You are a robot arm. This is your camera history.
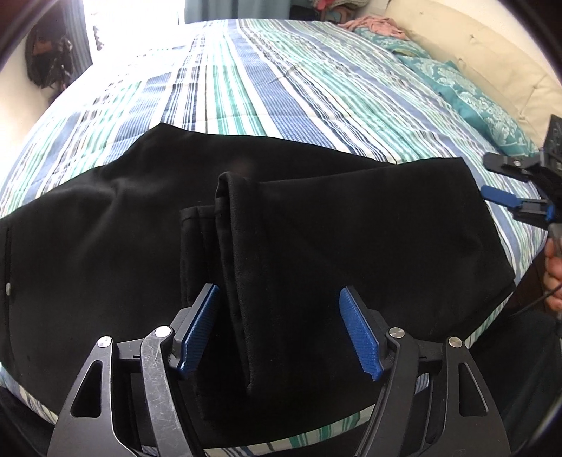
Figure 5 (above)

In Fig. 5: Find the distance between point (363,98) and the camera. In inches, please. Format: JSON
{"estimate_in": 13.1}
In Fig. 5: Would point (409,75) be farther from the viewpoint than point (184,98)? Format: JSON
{"estimate": true}
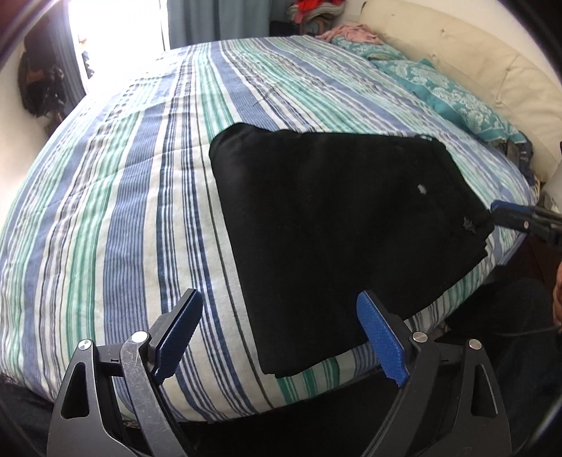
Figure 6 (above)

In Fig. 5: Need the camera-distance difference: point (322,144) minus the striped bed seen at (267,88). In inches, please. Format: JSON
{"estimate_in": -3.0}
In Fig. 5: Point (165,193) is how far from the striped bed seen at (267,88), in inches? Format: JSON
{"estimate_in": 10.5}
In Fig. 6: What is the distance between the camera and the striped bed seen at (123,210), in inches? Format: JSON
{"estimate_in": 8.3}
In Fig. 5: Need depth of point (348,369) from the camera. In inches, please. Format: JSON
{"estimate_in": 4.1}
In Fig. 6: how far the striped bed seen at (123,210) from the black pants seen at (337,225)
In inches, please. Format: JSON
{"estimate_in": 9.3}
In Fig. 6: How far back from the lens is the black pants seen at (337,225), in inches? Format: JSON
{"estimate_in": 6.7}
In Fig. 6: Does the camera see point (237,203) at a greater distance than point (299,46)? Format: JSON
{"estimate": false}
